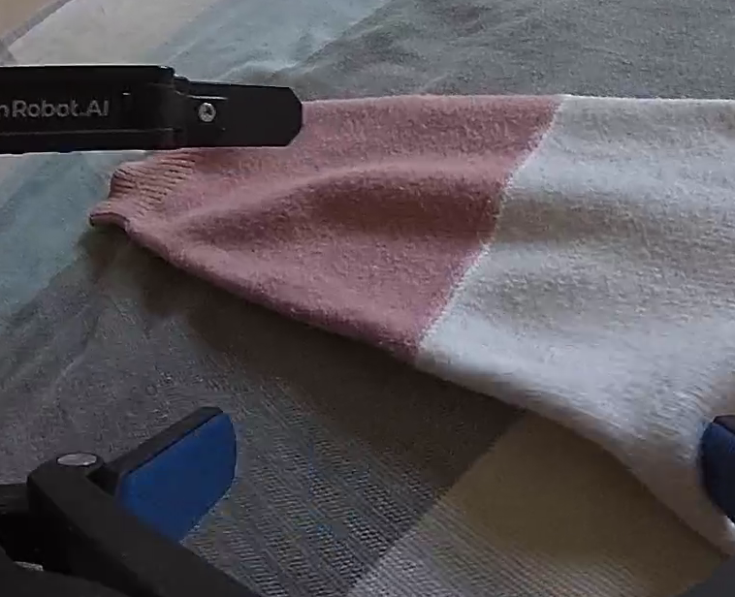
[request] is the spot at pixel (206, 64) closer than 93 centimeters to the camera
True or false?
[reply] true
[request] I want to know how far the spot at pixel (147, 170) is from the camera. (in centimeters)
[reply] 34.6 centimeters, roughly.
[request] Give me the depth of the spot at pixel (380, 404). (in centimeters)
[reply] Its depth is about 19.9 centimeters.
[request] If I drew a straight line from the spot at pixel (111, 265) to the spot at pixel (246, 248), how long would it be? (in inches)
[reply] That's roughly 3.4 inches.
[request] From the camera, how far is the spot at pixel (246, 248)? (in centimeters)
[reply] It's about 26.4 centimeters away.
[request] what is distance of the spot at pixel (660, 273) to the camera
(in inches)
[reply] Maybe 7.1 inches.
